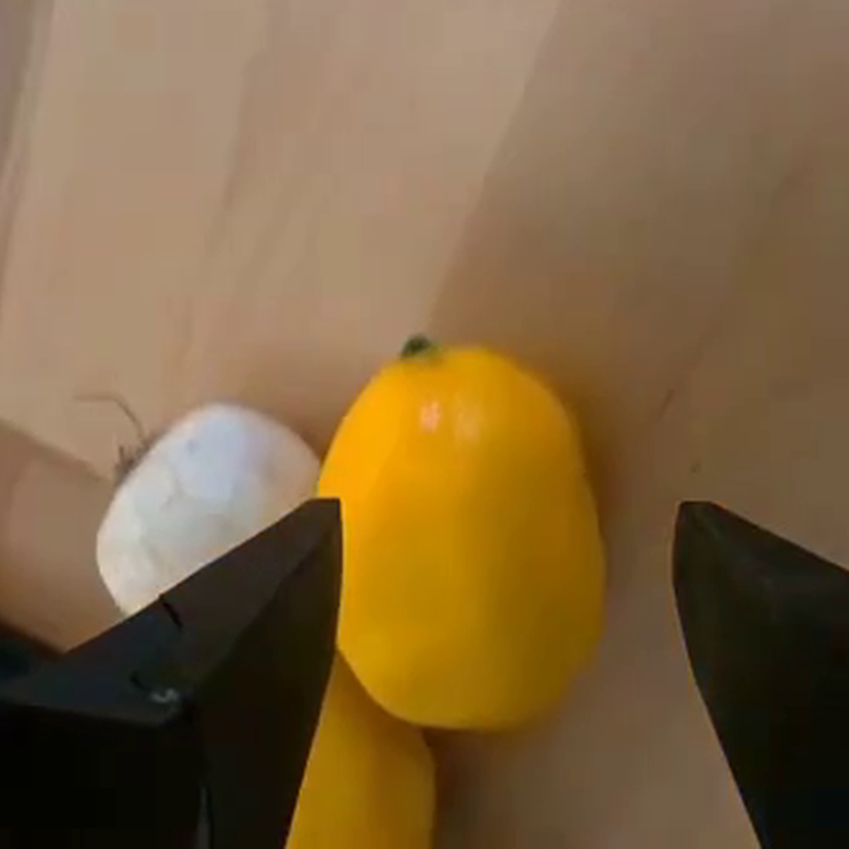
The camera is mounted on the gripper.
Sideways move to line up with the garlic bulb at 205,505, please. Measure in cm. Round it. Reply in plain English.
Answer:
Probably 5 centimetres left.
Quick one: fingertip distance to the yellow lemon at 461,538 in cm? Round it. Reply in plain English.
Answer:
About 3 centimetres.
What distance along the pointing axis separates the jaws from the garlic bulb at 205,505 in cm? Round it. Reply in plain English.
Answer:
5 centimetres forward.
